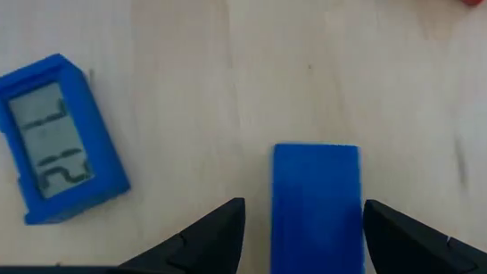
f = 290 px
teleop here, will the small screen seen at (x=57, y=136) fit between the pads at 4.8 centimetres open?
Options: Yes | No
Yes
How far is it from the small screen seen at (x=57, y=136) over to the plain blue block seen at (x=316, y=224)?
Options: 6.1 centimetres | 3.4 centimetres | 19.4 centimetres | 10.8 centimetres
10.8 centimetres
